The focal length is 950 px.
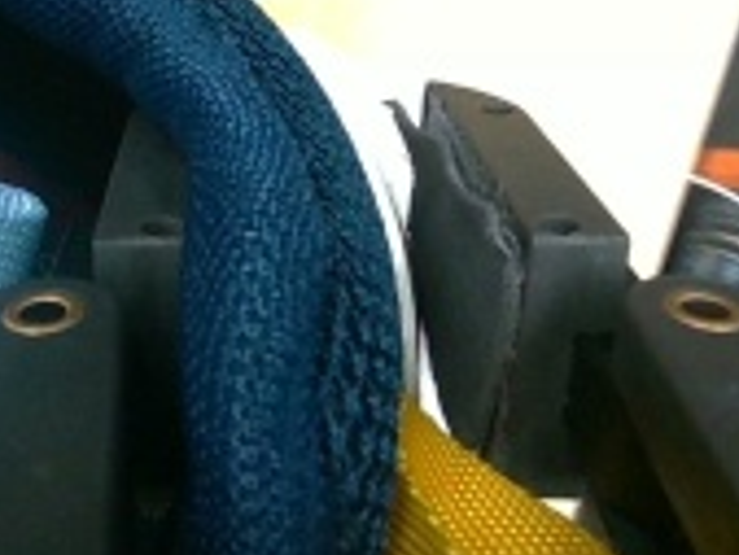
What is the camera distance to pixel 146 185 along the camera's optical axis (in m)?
0.09

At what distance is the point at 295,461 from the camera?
75 millimetres

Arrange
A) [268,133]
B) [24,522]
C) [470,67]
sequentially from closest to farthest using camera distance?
[24,522] → [268,133] → [470,67]

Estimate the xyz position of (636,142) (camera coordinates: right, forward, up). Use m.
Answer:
(0.106, 0.393, 0.055)

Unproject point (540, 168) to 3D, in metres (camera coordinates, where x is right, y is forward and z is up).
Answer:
(0.017, 0.098, 0.011)

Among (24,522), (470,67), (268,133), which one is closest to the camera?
(24,522)

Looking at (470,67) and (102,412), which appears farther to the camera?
(470,67)

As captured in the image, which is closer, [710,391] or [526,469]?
[710,391]

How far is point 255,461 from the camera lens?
0.07 m

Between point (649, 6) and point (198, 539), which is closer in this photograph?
point (198, 539)

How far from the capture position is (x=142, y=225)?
0.08m

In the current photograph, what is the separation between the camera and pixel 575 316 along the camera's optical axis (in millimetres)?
88

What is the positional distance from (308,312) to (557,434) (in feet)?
0.09

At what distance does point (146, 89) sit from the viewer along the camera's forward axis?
0.09 m

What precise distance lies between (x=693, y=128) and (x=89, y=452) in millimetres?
371

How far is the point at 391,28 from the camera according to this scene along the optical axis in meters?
0.38

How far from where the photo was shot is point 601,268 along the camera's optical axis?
0.285 ft

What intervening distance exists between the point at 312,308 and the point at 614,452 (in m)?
0.03

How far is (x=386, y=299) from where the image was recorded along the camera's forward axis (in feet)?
0.27

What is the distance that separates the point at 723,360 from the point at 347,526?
1.23 inches

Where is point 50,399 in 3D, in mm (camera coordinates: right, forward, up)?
(-23, 68, -9)

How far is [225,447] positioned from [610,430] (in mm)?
32

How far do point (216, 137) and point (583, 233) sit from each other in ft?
0.11
